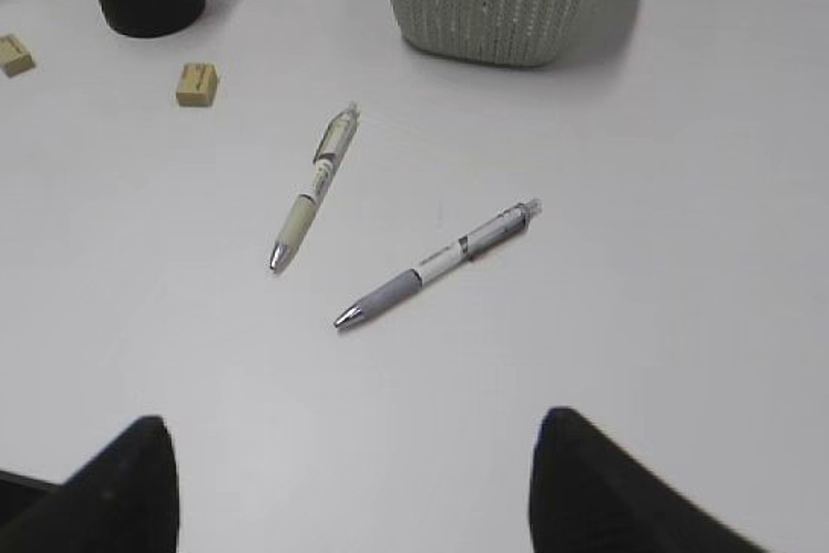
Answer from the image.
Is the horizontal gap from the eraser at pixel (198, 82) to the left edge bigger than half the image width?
no
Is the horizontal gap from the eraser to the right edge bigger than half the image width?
yes
